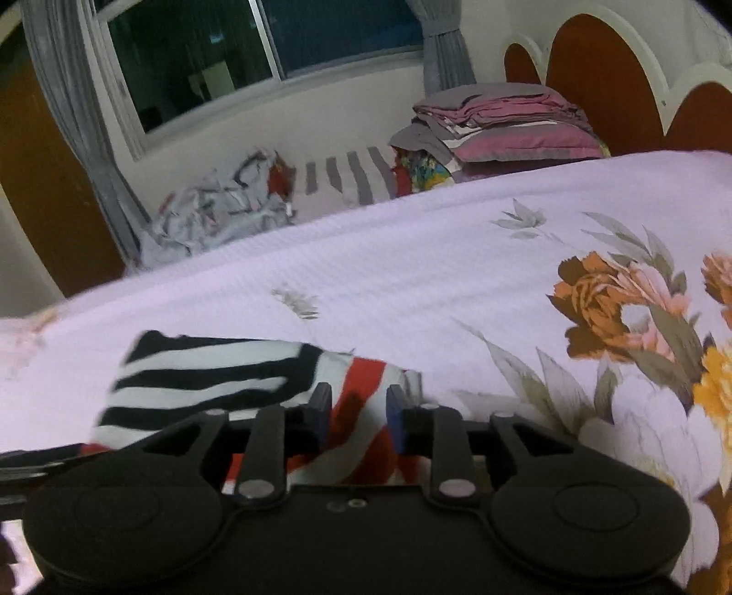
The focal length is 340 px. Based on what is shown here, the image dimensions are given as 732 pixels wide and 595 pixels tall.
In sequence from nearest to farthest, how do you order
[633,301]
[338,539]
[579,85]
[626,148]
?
[338,539] < [633,301] < [626,148] < [579,85]

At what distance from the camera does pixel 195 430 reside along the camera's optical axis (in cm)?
7.9

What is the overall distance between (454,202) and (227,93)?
1645mm

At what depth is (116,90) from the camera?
3.899 feet

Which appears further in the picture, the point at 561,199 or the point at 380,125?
the point at 380,125

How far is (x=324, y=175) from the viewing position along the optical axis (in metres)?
1.37

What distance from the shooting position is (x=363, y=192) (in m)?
1.15

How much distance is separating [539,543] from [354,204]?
1123 millimetres

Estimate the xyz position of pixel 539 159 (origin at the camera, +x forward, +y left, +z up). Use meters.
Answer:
(0.677, -0.427, 0.367)

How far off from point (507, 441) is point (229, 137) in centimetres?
181.9

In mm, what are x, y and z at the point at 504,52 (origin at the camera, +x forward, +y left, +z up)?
(1234, -727, 1316)

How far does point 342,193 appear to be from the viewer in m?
1.18

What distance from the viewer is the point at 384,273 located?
29.1cm

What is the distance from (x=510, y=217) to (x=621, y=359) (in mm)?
185

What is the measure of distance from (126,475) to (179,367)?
0.625ft

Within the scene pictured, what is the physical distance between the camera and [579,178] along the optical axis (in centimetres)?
32.9

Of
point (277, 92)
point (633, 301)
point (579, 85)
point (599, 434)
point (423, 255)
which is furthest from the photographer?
point (277, 92)

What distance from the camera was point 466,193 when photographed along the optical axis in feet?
1.16

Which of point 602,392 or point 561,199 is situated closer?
point 602,392

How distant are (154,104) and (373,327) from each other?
1.93 meters

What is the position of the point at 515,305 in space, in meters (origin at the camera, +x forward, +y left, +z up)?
(0.230, -0.112, 0.005)

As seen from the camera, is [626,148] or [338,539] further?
[626,148]

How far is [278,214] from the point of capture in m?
1.03
